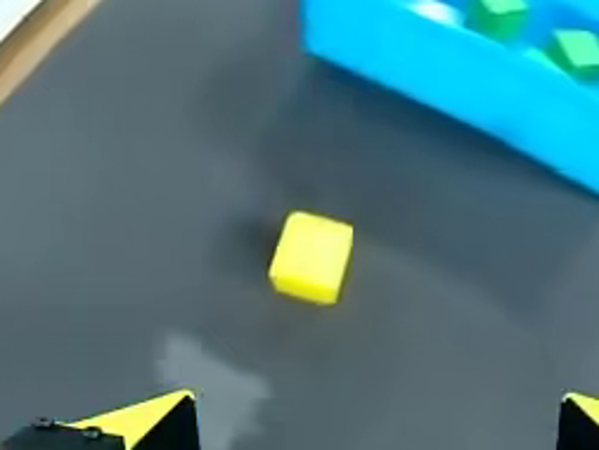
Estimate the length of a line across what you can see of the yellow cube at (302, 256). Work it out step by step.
Actual span ~ 3.3 cm
Opposite edges: (275, 249), (346, 267)
Span in the image = sqrt((346 - 275)**2 + (267 - 249)**2) = 73 px
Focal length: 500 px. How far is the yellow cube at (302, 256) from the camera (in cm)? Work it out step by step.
Distance = focal length * actual span / span in the image = 500 * 3.3 / 73 = 22.6 cm
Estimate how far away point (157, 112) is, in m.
0.284
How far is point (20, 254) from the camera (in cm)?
24.0
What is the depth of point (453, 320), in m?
0.247
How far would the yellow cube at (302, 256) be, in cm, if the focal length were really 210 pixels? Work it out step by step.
Distance = focal length * actual span / span in the image = 210 * 3.3 / 73 = 9.5 cm
